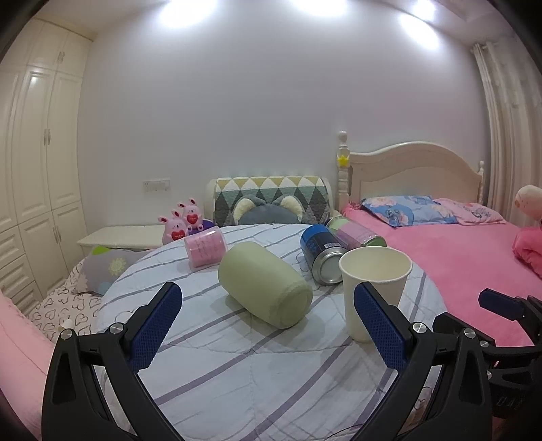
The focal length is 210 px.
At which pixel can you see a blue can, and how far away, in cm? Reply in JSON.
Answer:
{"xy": [322, 254], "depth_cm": 27.8}

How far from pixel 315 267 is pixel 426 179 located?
5.076ft

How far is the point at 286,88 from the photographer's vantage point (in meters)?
1.110

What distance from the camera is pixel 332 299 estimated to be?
0.254 metres

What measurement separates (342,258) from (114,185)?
1755 millimetres

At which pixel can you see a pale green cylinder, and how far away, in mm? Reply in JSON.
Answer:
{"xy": [264, 285], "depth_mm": 208}

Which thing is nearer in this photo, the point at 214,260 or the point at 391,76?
the point at 214,260

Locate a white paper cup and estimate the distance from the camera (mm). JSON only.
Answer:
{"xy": [377, 268], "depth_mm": 198}

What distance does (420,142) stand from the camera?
1148mm

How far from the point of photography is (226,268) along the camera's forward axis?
0.243 m

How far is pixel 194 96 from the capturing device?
1.131m

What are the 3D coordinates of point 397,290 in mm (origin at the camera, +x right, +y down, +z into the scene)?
(111, 57, 146)

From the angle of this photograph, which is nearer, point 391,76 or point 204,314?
point 204,314

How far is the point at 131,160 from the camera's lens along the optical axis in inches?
50.07

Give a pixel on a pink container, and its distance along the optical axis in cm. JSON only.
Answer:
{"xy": [205, 246], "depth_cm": 34.2}

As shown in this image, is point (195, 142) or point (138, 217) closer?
point (195, 142)

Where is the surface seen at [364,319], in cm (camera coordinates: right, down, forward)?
(4.9, 4.8, 8.8)

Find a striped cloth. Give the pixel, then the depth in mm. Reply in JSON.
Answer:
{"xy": [237, 366], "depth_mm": 157}

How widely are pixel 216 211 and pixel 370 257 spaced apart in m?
1.030

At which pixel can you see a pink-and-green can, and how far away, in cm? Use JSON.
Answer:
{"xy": [359, 234], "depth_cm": 32.3}

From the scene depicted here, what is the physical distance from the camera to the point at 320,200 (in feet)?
3.737

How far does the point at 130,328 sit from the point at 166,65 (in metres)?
1.650

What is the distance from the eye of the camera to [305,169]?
1.281 meters
